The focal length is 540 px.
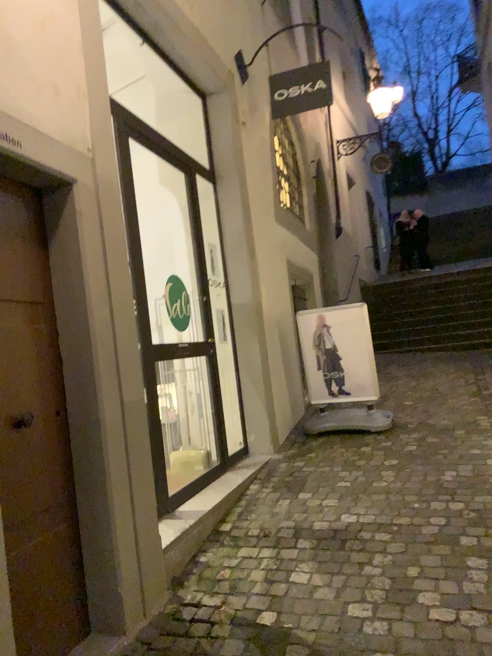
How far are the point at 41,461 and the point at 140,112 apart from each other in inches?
106

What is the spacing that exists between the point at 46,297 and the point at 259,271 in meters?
2.73

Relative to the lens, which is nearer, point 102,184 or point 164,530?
point 102,184

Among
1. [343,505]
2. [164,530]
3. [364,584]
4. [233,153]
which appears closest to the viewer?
[364,584]

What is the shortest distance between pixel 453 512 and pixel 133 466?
5.82 feet

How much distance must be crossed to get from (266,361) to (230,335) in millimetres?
416

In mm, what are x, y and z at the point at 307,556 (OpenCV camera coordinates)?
(312, 1173, 2713)

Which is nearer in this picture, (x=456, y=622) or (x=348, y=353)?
(x=456, y=622)

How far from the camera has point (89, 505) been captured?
91.1 inches

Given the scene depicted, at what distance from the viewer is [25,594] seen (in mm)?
1974

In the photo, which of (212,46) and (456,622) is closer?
(456,622)

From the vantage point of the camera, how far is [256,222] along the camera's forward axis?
498cm

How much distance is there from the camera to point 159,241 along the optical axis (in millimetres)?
4570

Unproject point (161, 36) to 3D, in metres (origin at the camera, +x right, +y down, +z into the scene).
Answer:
(-0.58, -1.97, 3.76)

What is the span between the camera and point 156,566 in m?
2.46

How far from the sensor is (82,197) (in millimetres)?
2430

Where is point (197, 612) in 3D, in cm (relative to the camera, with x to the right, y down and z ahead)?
(-21, 127, 237)

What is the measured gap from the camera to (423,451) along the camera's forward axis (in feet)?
13.3

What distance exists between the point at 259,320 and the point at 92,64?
258cm

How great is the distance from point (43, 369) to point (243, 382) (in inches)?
96.2

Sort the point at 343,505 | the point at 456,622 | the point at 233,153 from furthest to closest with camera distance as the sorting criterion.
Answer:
the point at 233,153 → the point at 343,505 → the point at 456,622

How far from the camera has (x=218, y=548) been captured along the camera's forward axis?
9.62 feet

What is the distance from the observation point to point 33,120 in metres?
2.11
